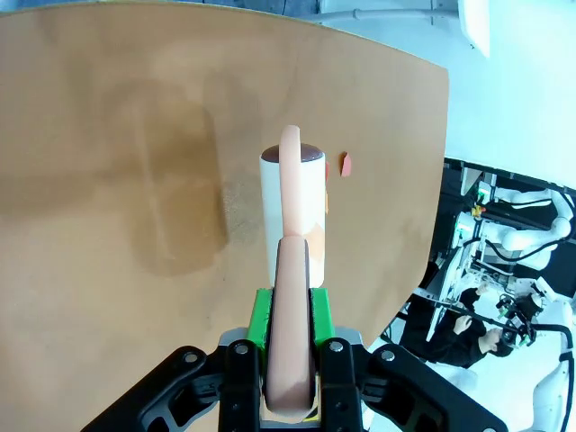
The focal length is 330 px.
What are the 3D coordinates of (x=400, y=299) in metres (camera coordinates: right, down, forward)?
(0.274, 0.189, 0.747)

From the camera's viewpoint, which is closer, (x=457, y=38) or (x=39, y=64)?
(x=39, y=64)

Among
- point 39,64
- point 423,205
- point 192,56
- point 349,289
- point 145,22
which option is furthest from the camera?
point 423,205

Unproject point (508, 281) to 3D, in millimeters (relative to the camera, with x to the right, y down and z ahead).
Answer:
(3162, 856, 3875)

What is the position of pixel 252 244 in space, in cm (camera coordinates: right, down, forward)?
(-3.1, 2.0, 28.9)

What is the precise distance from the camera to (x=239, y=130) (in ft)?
0.80

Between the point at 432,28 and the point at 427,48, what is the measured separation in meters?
0.09

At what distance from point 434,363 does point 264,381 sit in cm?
243.3

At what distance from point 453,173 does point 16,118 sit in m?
1.82

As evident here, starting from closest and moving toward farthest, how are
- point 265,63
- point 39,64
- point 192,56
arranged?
point 39,64 < point 192,56 < point 265,63

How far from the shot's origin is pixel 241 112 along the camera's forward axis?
24.1 centimetres

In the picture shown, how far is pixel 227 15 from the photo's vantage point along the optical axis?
0.20 metres

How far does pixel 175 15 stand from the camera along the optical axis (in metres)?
0.17

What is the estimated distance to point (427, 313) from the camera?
2.14 m

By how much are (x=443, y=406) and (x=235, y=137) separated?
0.729 ft

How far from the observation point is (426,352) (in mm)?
2096

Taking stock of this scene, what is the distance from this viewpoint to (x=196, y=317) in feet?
0.85

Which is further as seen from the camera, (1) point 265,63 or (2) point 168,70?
(1) point 265,63

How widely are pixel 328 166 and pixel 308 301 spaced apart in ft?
0.76

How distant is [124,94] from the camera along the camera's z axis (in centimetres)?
16.9

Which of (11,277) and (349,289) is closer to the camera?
(11,277)

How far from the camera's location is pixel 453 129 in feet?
3.98

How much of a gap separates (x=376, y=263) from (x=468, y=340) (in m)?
2.09
